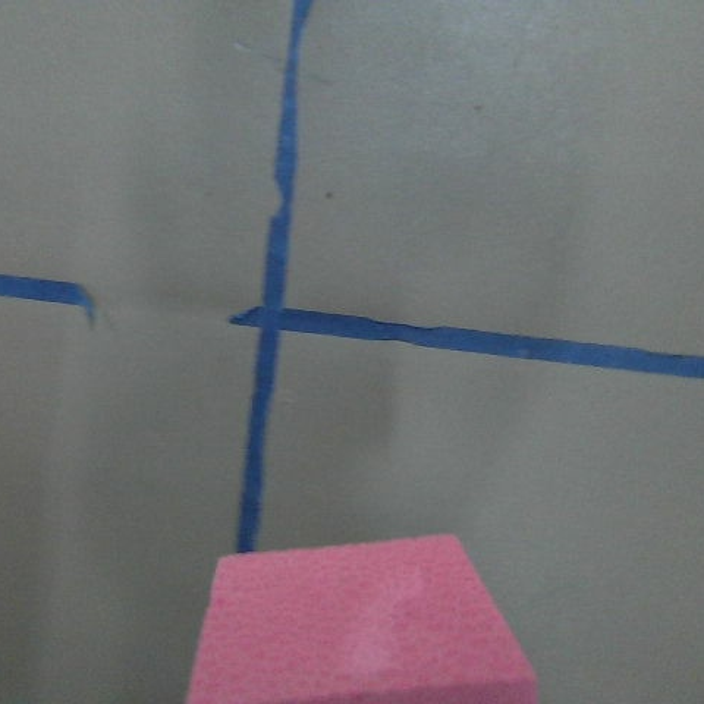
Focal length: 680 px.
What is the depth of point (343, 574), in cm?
16.2
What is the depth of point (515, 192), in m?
0.30
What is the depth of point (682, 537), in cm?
29.6
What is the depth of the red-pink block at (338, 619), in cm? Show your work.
True size ~ 6.4 cm
Endpoints: (206, 619), (503, 619)
Size in pixels = 503 - 206 = 297 px
Distance from the camera = focal length * true size / size in pixels = 680 * 6.4 / 297 = 14.7 cm
